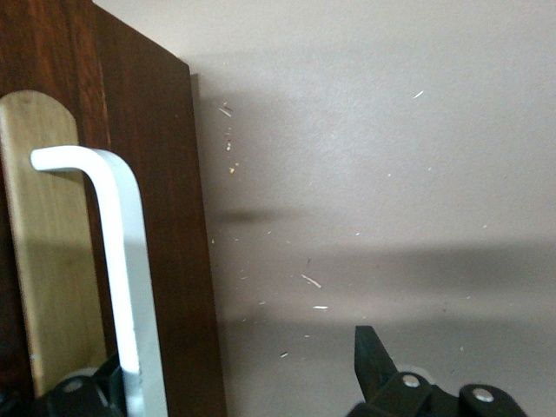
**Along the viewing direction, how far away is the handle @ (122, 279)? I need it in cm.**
11.5cm

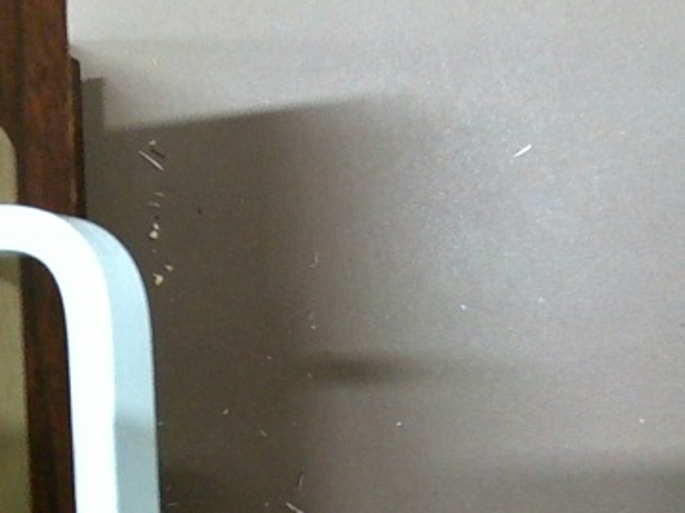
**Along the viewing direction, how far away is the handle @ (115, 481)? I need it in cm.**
11.2cm

